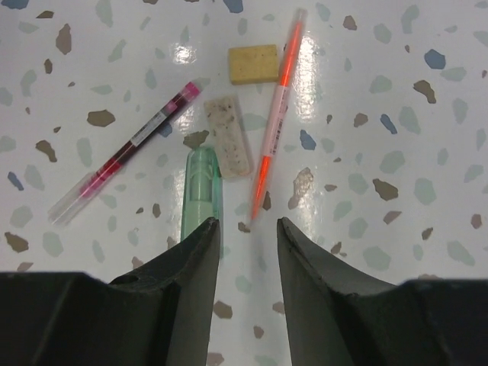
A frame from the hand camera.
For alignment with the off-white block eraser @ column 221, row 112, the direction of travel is left.
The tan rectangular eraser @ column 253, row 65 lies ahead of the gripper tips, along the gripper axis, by 4.2 in.
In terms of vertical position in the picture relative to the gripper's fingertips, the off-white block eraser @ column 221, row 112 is further up.
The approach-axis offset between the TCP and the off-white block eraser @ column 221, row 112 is 3.4 in.
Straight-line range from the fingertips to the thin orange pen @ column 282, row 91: 4.1 in.
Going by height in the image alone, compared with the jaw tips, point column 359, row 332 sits lower.
